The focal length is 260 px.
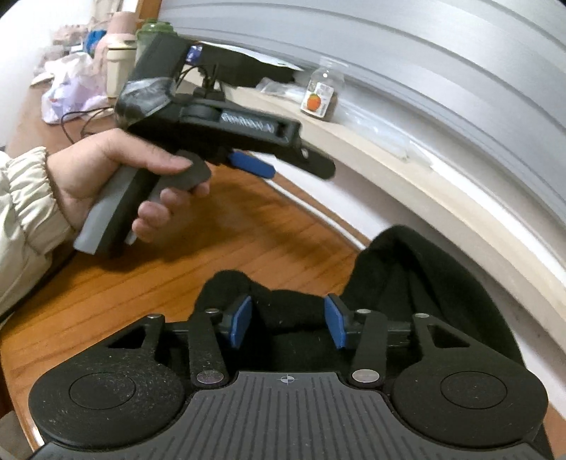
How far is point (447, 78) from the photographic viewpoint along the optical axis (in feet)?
0.829

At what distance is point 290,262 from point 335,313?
0.158 metres

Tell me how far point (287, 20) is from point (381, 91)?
0.802ft

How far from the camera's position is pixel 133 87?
0.131 meters

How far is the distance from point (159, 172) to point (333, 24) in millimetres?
390

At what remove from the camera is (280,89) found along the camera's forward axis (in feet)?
1.229

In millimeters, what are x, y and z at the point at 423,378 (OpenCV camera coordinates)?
(33, 34, 53)

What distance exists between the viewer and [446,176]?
32.1 centimetres

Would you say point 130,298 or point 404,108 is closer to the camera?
point 130,298

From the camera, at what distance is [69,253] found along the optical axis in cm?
17.1

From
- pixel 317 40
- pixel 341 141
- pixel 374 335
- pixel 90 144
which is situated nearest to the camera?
pixel 374 335

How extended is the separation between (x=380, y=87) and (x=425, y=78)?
0.071 meters

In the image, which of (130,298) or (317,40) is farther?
(317,40)

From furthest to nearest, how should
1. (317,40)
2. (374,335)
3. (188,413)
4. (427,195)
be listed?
(317,40), (427,195), (374,335), (188,413)

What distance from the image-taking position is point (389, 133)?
12.75 inches

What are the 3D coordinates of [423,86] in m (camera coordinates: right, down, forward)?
(0.186, -0.220, 0.279)

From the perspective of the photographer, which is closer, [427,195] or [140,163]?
[140,163]

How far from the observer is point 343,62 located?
0.339m

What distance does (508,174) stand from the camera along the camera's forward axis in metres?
0.245

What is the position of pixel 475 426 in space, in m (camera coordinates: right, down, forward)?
(0.039, 0.038, 0.034)

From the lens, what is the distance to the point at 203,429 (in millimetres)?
39

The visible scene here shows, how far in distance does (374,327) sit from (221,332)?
5.3 centimetres

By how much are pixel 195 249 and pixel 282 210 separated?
132 millimetres
